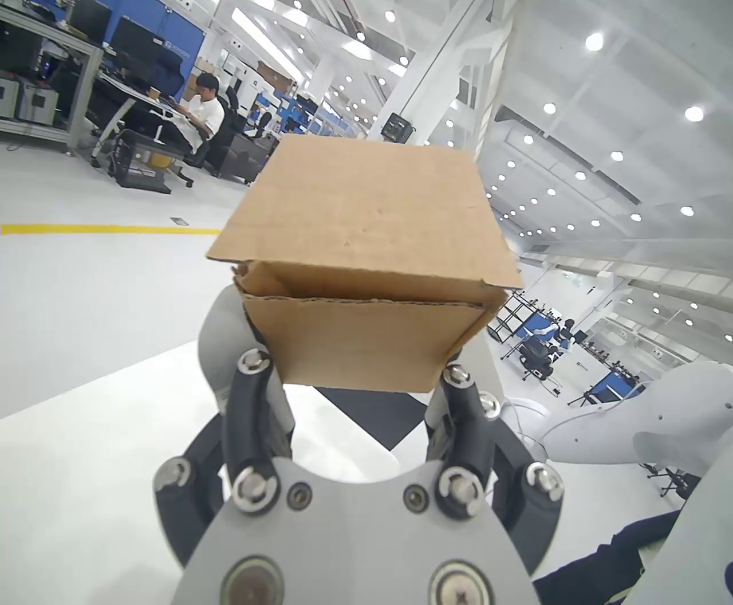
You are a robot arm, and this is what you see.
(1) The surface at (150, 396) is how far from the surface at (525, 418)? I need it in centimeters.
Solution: 70.5 centimeters.
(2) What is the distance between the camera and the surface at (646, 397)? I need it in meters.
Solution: 0.343 meters.
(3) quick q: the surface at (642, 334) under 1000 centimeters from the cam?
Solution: Yes.
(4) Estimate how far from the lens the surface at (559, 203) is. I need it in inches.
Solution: 280.5 inches.
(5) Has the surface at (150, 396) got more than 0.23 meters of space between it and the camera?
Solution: Yes.
